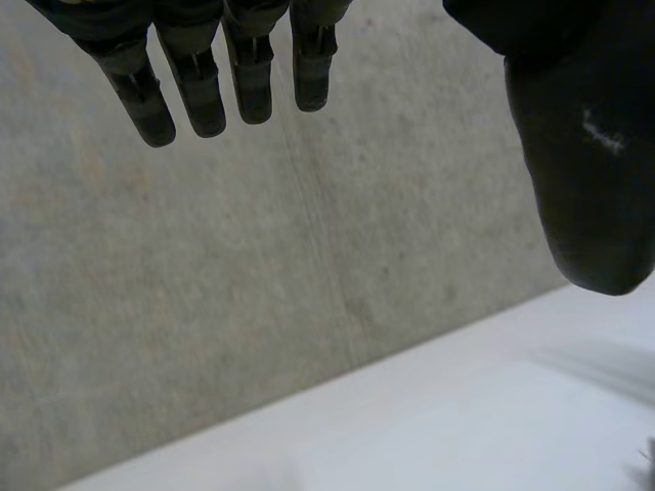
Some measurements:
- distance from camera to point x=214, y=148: 63 cm
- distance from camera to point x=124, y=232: 60 cm
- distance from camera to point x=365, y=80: 69 cm
